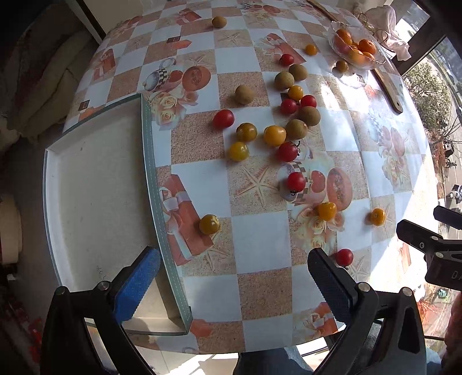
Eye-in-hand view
Is the yellow tomato seen at [275, 134] narrower than a width of 0.5 inches? Yes or no?
No
Toward the red tomato seen at [223, 119], how far does the yellow tomato seen at [275, 134] need to go in each camera direction: left/right, up/down, forward/back? Answer in inches. Roughly is fine.
Left by 2 inches / up by 1 inch / forward by 0 inches
